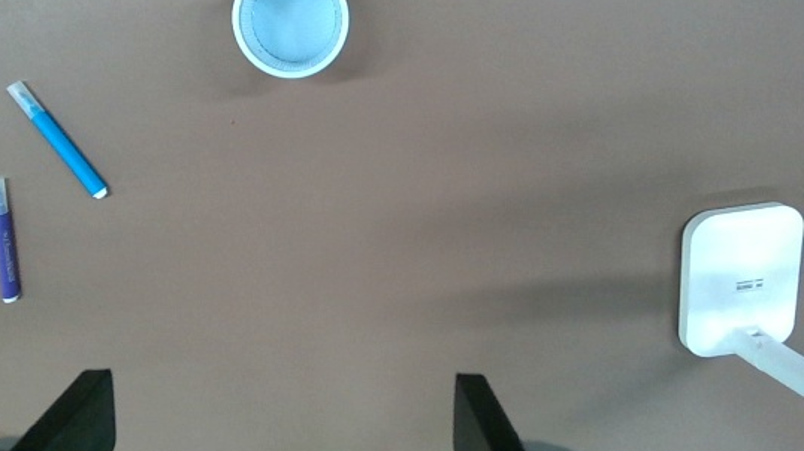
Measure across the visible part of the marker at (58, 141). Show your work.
True span ≈ 13.3 cm
Endpoints: (13, 84), (103, 196)
Apparent span = √((103 − 13)² + (196 − 84)²) = 144 px
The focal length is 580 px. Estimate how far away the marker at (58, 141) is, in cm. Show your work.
Distance = focal length × true span / apparent span = 580 × 13.3 / 144 = 53.6 cm
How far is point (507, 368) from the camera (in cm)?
64.4
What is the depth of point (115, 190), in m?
0.575
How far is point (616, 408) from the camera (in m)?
0.663
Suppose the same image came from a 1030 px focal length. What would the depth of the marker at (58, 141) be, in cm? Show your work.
Distance = focal length × true span / apparent span = 1030 × 13.3 / 144 = 95.1 cm
